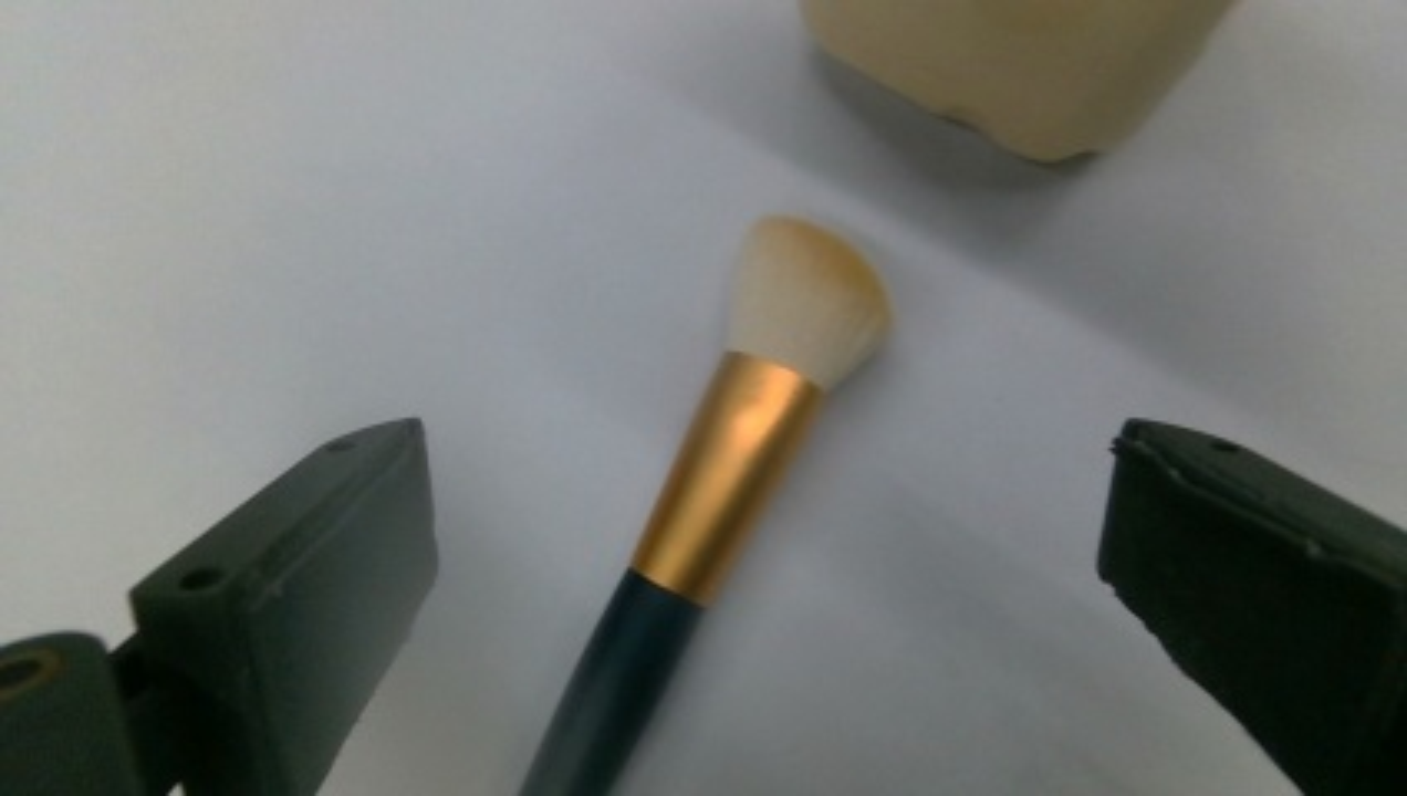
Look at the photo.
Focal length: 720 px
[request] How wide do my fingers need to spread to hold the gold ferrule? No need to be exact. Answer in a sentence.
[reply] The physical width of the gold ferrule comes out to 18 mm.
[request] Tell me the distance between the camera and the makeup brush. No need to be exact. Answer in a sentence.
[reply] The photo places the makeup brush at a depth of 137 mm.
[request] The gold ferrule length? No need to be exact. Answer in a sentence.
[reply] In real life, the gold ferrule is about 46 mm long.
